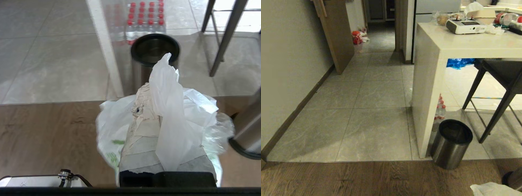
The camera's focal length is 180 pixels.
> How far back is the point at (33, 30) relative to the point at (106, 32), as seen by the camera? Give it in cm.
79.8 cm.
> Estimate the camera's range to the point at (27, 73). Give it in cm.
116.1 cm.
> In this picture, how far from the camera is the point at (239, 38)? Give it in cm.
116.3 cm.
> Along the viewing direction, how far away is the point at (20, 72)? Give it in cm.
117.4 cm.
